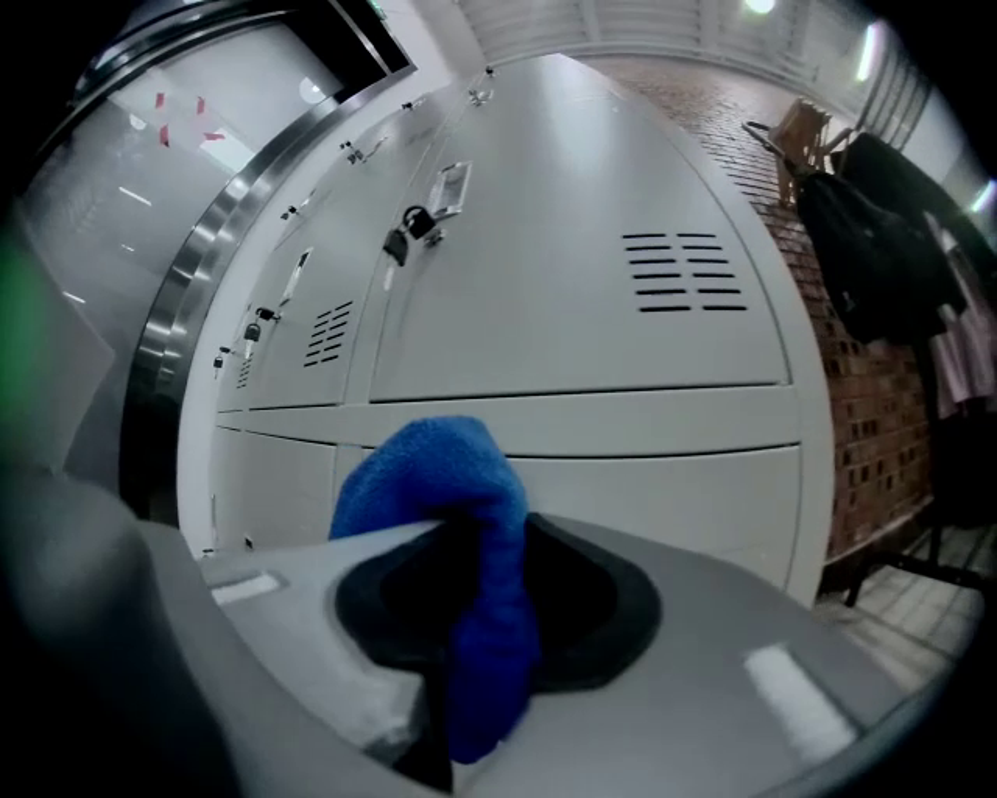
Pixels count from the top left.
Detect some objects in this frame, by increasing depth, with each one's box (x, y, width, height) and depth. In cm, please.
grey metal locker: [371, 65, 417, 336], 12.7 cm
black padlock: [383, 229, 25, 38], 13.9 cm
black padlock: [402, 206, 34, 34], 15.0 cm
grey metal locker: [332, 444, 40, 66], 15.2 cm

